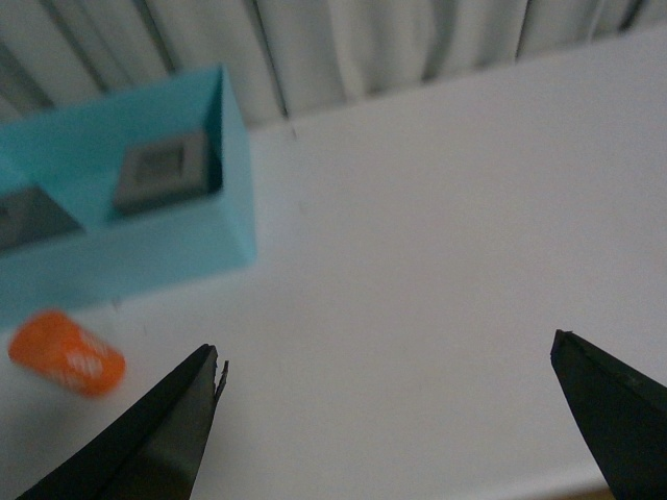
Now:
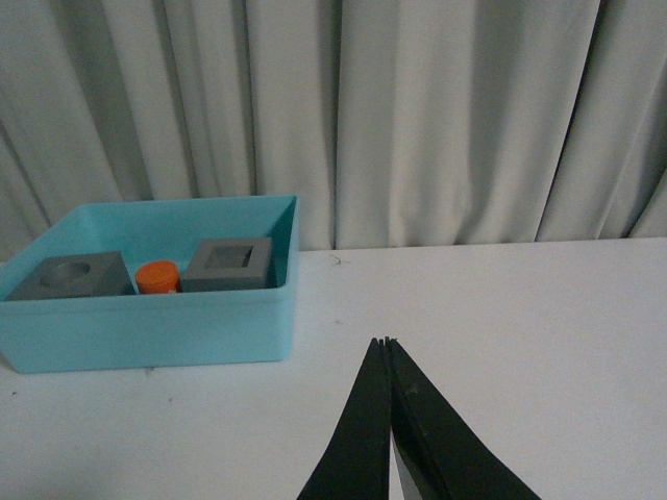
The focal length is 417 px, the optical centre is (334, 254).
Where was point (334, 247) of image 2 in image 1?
[285, 113]
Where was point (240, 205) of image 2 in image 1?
[161, 90]
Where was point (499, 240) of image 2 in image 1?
[475, 63]
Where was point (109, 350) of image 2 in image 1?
[65, 293]
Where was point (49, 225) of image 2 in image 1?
out of view
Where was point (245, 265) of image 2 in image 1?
[180, 168]
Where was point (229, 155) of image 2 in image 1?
[124, 28]
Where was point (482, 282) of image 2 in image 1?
[456, 125]
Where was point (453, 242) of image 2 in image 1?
[422, 76]
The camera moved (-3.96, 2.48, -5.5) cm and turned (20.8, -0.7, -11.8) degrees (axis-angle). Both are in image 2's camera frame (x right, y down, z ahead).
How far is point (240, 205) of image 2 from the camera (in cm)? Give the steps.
Match in image 1: (161, 90)
Lens distortion: small
With the camera's turn undone = (161, 90) rotated by (-20.8, 0.7, 11.8) degrees = (200, 221)
Parallax in x = 200 - 240 = -40 px
Pixels from centre = 200 - 334 = -134 px
Depth = (focal length · move right - pixels from centre · move ahead) / parallax = (417 · (-3.96) - (-134) · (-5.5)) / (-40) = (-1651.32 - 737) / (-40) = -2388.32 / (-40) = 59.7 cm
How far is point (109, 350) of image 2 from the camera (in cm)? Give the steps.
Match in image 1: (65, 293)
Lens distortion: small
With the camera's turn undone = (65, 293) rotated by (-20.8, 0.7, 11.8) degrees = (32, 393)
Parallax in x = 32 - 109 = -77 px
Pixels from centre = 32 - 334 = -302 px
Depth = (focal length · move right - pixels from centre · move ahead) / parallax = (417 · (-3.96) - (-302) · (-5.5)) / (-77) = (-1651.32 - 1661) / (-77) = -3312.32 / (-77) = 43.0 cm
